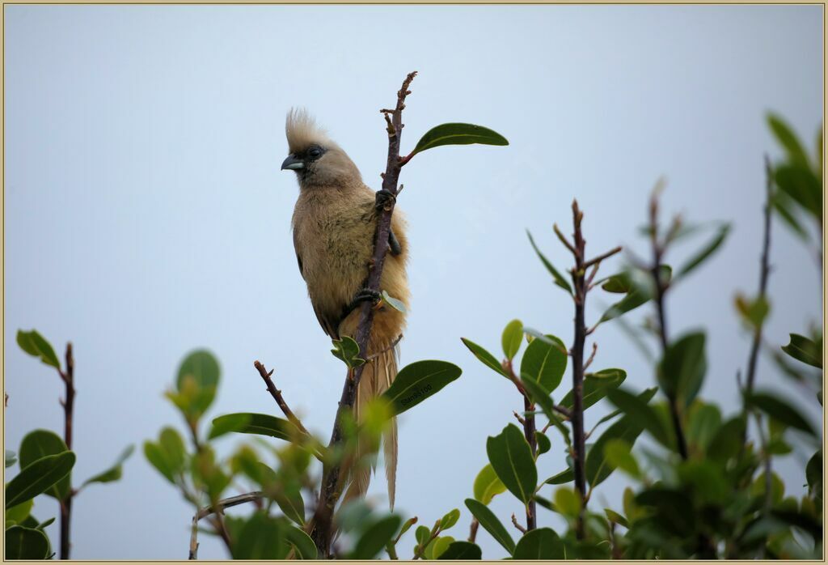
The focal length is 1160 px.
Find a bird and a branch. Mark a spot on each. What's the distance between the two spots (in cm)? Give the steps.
Bird: at (348, 268), depth ≈ 101.1 cm
Branch: at (364, 326), depth ≈ 77.9 cm
Gap across the image ≈ 4.9 cm
Depth gap = 101.1 - 77.9 = 23.2 cm
Distance = √(gap across the image² + depth gap²) = √(4.9² + 23.2²) = 23.7 cm
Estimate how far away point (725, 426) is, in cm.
53.5
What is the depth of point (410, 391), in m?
0.70
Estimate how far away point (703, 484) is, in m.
0.52
